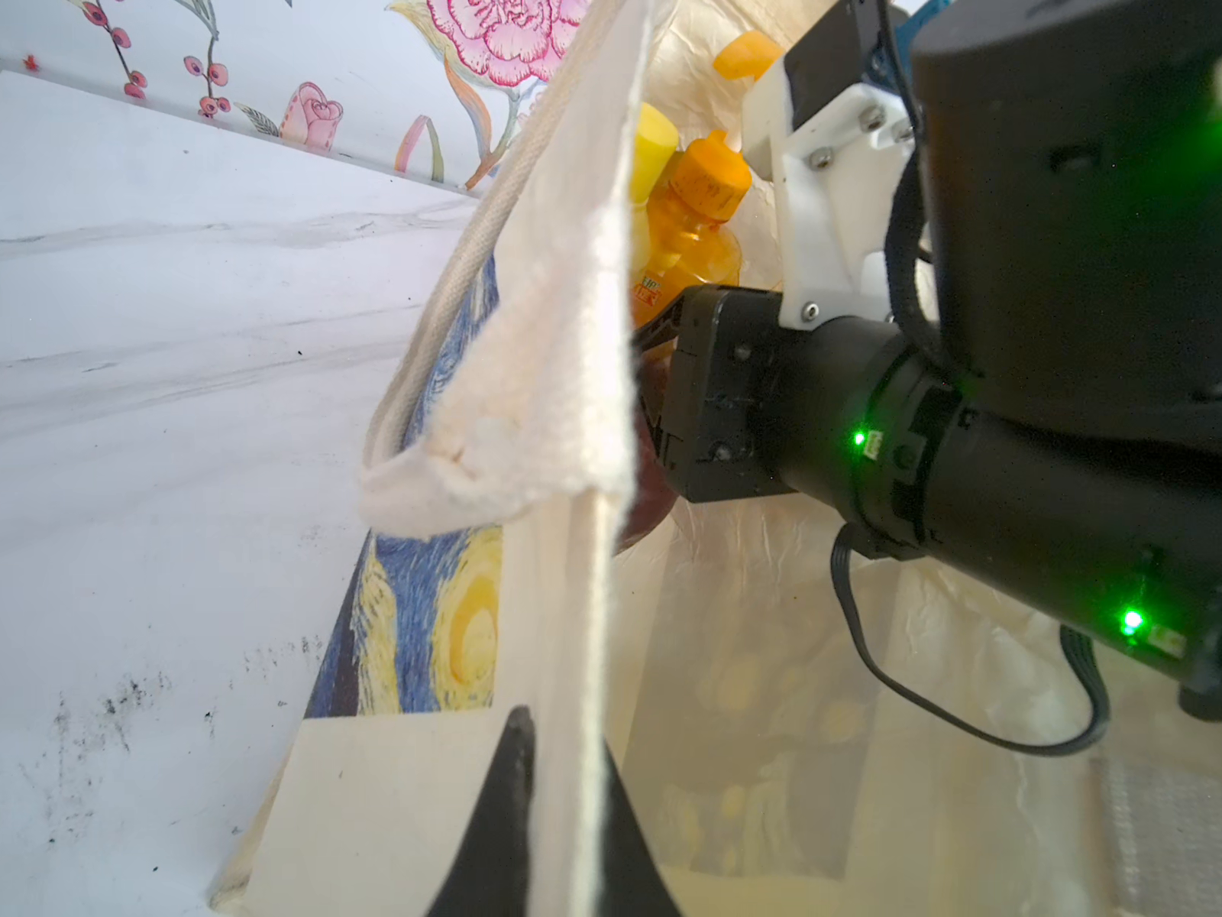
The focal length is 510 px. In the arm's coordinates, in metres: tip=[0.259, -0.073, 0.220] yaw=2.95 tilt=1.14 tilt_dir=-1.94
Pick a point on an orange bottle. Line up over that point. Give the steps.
Orange bottle: at (696, 256)
Going straight down, the gripper lands at: (397, 808)
Gap right in the picture ≈ 0.078 m
Gap up in the picture ≈ 0.198 m
Picture right, in the arm's axes = (cos(yaw), sin(yaw)) = (cos(2.95), sin(2.95)) = (-0.982, 0.190)
Picture up, in the arm's axes = (-sin(yaw), cos(yaw)) = (-0.190, -0.982)
Move = gap right × picture right + gap up × picture up = 0.078 × (-0.982, 0.190) + 0.198 × (-0.190, -0.982) = (-0.114, -0.180) m
New position = tip + move = (0.259, -0.073) + (-0.114, -0.180) = (0.145, -0.253) m
Distance to move = √((-0.114)² + (-0.180)²) = 0.213 m
Already lined up (within 0.02 m)? 0.213 ≥ 0.02, so no
